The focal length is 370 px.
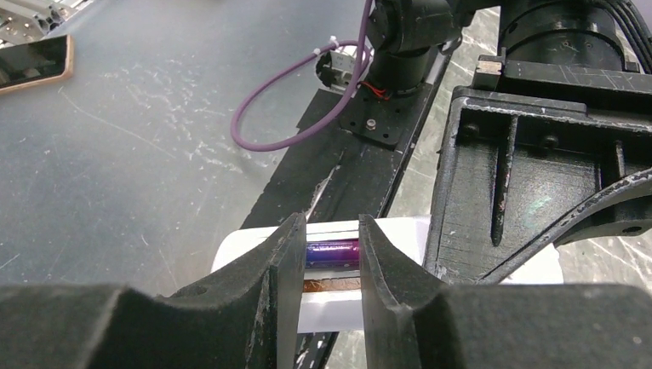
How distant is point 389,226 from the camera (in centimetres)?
15.2

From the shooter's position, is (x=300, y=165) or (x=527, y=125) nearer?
(x=527, y=125)

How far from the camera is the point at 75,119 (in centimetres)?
43.6

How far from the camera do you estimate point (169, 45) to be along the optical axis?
19.53 inches

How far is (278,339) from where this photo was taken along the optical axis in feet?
0.300

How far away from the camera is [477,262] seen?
0.423ft

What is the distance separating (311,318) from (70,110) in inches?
17.31

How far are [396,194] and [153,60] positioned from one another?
355mm

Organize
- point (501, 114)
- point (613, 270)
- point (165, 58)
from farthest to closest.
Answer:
point (165, 58)
point (613, 270)
point (501, 114)

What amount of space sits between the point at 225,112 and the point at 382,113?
7.20 inches

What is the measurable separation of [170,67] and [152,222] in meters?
0.215

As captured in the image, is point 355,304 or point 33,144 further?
point 33,144

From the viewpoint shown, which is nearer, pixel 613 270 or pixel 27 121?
pixel 613 270

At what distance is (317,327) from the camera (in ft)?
0.486

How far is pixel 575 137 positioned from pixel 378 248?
93 mm

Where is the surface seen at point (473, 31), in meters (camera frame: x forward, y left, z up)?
(0.511, -0.212, 0.219)

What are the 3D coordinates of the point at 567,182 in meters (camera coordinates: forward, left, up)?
(0.135, -0.092, 0.001)

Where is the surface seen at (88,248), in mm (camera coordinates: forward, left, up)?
(358, 223, -60)

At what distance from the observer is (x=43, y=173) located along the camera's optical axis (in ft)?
1.315

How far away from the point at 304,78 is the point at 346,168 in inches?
5.52

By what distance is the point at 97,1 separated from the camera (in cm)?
54.9

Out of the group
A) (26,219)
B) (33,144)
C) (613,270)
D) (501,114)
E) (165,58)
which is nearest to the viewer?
(501,114)

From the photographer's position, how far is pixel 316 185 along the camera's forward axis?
384 mm
